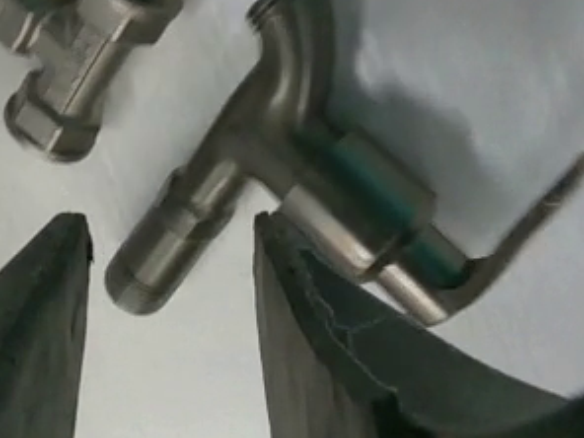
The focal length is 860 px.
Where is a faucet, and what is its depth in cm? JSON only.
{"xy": [358, 202], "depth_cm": 18.4}
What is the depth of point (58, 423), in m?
0.11
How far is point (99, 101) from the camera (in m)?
0.22
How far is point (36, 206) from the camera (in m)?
0.26
